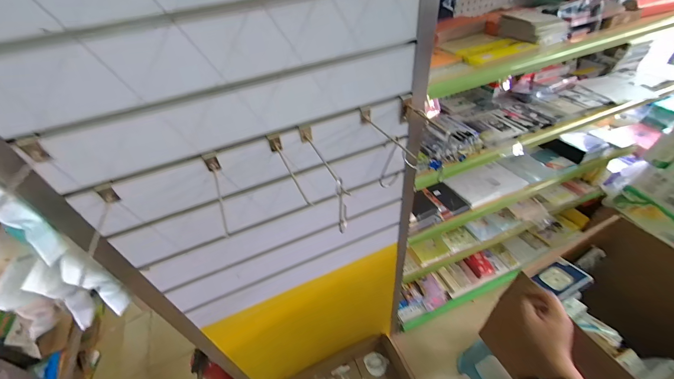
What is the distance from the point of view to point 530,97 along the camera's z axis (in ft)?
3.385

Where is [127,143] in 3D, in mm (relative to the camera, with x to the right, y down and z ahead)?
(-318, -70, 437)

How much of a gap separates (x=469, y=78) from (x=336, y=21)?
0.803 metres

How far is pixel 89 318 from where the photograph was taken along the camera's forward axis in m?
0.595

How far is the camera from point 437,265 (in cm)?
119.8

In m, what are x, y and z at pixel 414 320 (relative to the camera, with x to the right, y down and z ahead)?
(0.369, 0.622, 1.364)

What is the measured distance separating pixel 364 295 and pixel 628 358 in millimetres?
859

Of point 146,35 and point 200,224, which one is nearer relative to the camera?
point 146,35

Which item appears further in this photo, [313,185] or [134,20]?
[313,185]

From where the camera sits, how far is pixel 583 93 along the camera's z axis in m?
0.993

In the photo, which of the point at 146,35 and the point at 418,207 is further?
the point at 418,207

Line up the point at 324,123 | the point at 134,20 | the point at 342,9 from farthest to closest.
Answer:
1. the point at 324,123
2. the point at 342,9
3. the point at 134,20

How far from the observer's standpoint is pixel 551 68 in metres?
1.096

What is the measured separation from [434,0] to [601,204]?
4.676 feet

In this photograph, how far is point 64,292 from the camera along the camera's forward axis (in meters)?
0.531

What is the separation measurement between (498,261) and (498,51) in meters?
1.121

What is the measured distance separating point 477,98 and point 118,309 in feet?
4.192

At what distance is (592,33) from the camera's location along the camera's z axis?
785mm

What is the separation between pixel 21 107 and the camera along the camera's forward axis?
1.181 ft

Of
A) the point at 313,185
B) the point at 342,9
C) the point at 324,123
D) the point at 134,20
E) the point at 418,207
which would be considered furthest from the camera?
the point at 418,207

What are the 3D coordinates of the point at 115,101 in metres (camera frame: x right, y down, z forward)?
(-0.308, -0.123, 0.401)

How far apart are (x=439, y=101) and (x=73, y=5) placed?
39.84 inches

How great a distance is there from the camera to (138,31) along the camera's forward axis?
36.7 centimetres
